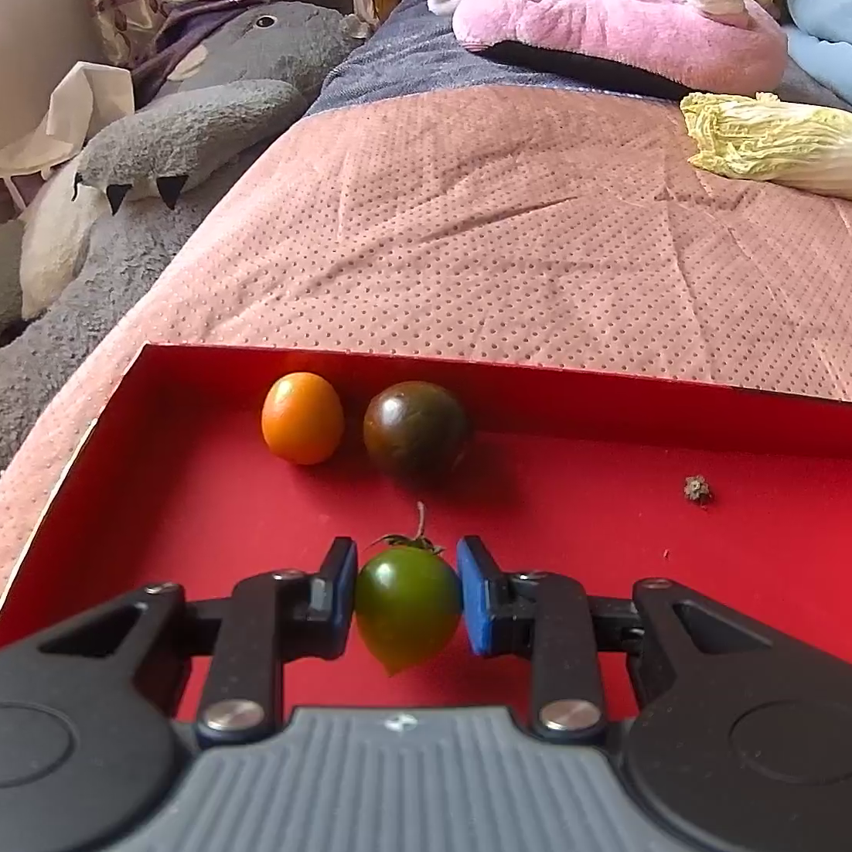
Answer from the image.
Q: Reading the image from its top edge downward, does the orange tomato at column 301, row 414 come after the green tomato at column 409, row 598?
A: No.
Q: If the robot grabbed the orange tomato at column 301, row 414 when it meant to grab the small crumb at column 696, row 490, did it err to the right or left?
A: Left.
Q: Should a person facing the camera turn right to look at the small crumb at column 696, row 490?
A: No.
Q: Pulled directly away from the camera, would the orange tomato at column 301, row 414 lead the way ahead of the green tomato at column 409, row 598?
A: Yes.
